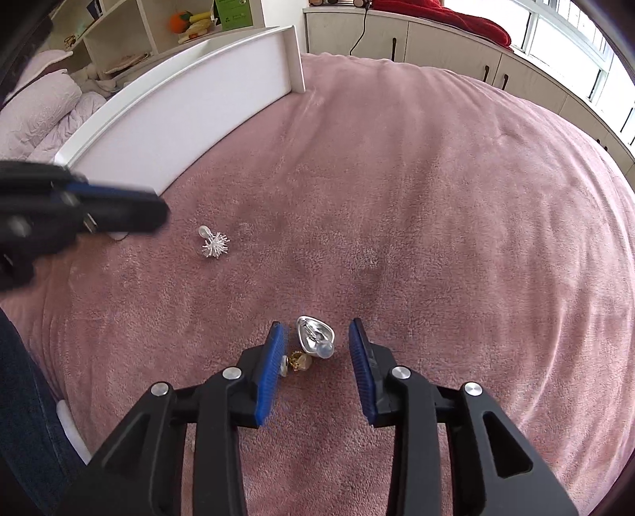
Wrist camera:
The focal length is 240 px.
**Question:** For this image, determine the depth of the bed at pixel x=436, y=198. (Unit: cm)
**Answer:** 16

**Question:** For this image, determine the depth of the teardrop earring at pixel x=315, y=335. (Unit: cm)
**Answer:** 13

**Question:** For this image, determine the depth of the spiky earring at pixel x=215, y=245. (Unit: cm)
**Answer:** 16

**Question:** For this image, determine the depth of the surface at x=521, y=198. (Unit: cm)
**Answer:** 16

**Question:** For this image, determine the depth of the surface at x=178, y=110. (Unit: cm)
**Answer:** 16

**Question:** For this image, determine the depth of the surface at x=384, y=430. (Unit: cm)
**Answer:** 10

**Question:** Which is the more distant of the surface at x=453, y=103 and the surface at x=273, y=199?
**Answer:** surface at x=453, y=103

